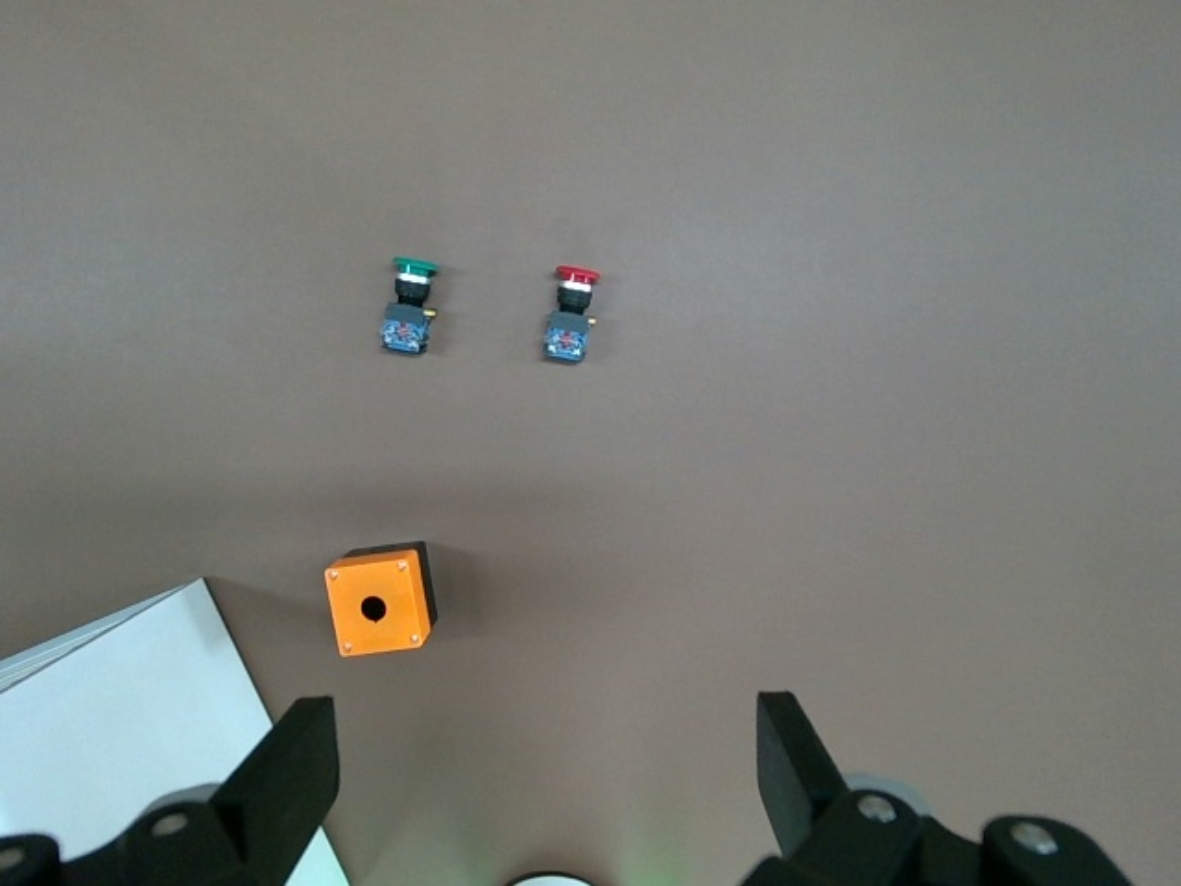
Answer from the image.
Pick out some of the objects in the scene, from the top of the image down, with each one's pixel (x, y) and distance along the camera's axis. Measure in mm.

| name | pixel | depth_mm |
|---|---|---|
| orange box | [382, 598] | 598 |
| white paper stack | [104, 720] | 484 |

